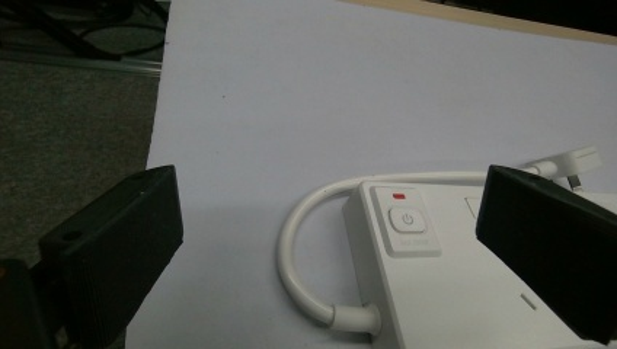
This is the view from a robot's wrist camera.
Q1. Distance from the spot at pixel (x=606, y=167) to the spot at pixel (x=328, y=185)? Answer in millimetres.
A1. About 261 millimetres

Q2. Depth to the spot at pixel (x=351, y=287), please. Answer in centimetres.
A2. About 15.6 centimetres

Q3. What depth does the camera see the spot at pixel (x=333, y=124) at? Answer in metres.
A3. About 0.225 metres

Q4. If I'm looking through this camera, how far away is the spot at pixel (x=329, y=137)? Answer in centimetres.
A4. About 21.6 centimetres

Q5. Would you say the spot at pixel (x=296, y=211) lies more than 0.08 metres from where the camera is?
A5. Yes

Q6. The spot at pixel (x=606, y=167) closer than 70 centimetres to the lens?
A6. Yes

